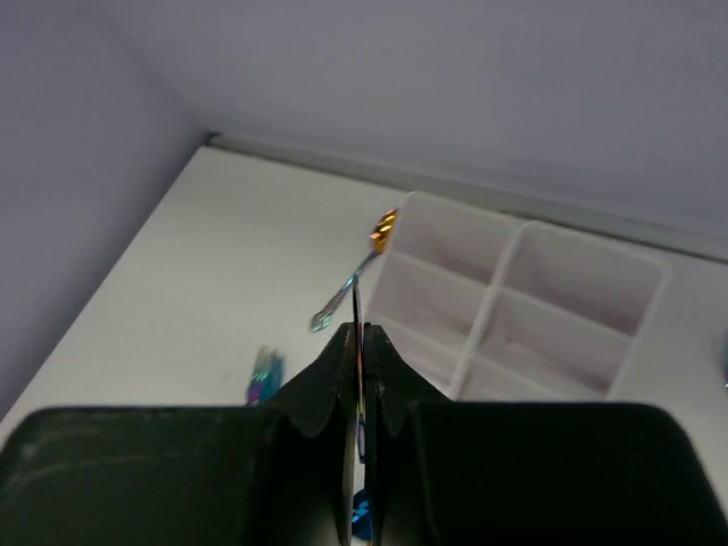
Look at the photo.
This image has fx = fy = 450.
(1) Say which is nearer to the lens: the surface at (485, 17) or the surface at (67, 170).
Solution: surface at (485, 17)
(2) I'd like the distance from the camera to the surface at (497, 451). I need it in mm. Digits only.
Solution: 32
(3) Between the surface at (397, 265) and the surface at (337, 110), what's the distance? I need it in mm. Digits only.
Solution: 215
(4) the surface at (337, 110) further from lens than the surface at (348, 56)
Solution: Yes
(5) the depth at the surface at (397, 265)? I need it in mm. Digits only.
Solution: 379
